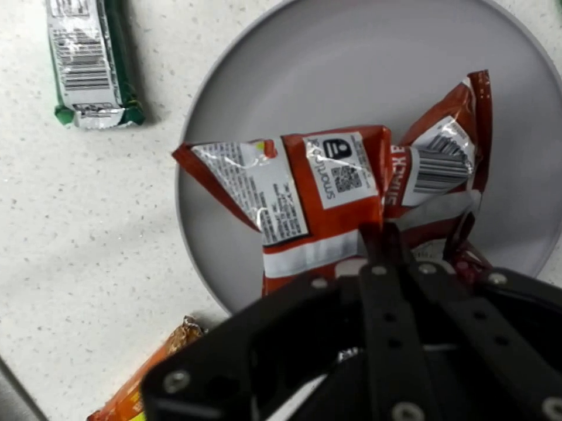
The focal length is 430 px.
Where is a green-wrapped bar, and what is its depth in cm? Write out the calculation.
Location: (98, 101)
Edges: (54, 66), (127, 60)
Size in the image = √((127 − 54)² + (66 − 60)²) = 73 px
Actual size ≈ 3.9 cm
Distance from the camera = focal length × actual size / size in the image = 430 × 3.9 / 73 = 23.0 cm
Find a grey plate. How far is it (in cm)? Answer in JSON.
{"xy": [340, 63], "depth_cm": 26.7}
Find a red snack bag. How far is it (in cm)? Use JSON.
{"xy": [441, 167], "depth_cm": 16.6}
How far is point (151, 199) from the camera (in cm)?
28.7
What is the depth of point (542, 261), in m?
0.307
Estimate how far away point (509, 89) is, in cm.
27.8
